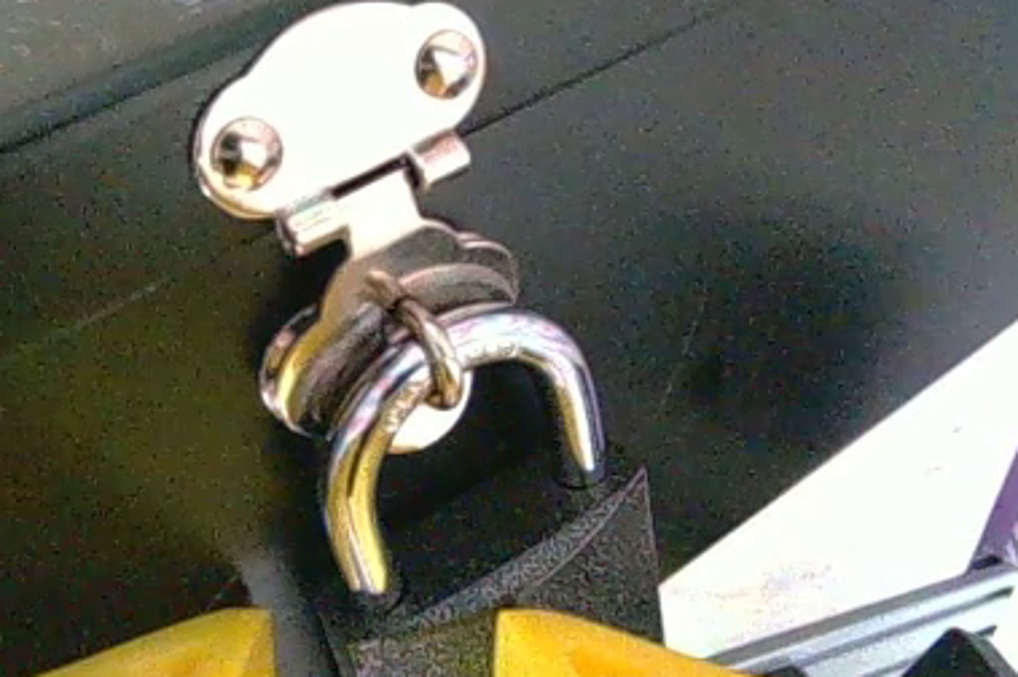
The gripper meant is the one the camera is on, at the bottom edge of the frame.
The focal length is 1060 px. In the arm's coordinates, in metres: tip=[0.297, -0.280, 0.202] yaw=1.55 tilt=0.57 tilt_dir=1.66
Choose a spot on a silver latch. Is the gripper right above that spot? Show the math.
Silver latch: at (339, 114)
Going straight down, the gripper lands at: (385, 663)
Offset right in the image ≈ -0.004 m
Offset up in the image ≈ 0.050 m
Image right, in the arm's axes = (cos(yaw), sin(yaw)) = (cos(1.55), sin(1.55)) = (0.021, 1.000)
Image up, in the arm's axes = (-sin(yaw), cos(yaw)) = (-1.000, 0.021)
Move = offset right × image right + offset up × image up = -0.004 × (0.021, 1.000) + 0.050 × (-1.000, 0.021) = (-0.050, -0.003) m
Goal = tip + move = (0.297, -0.280) + (-0.050, -0.003) = (0.247, -0.283) m
Length of the move = √((-0.050)² + (-0.003)²) = 0.050 m
Lined up (within 0.02 m)? 0.050 ≥ 0.02, so no
